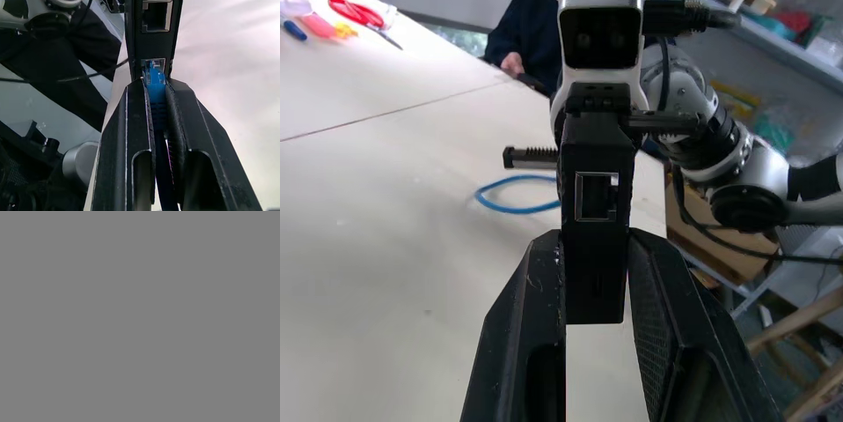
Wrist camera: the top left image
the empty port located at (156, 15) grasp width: 1 centimetre
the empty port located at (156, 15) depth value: 9 centimetres
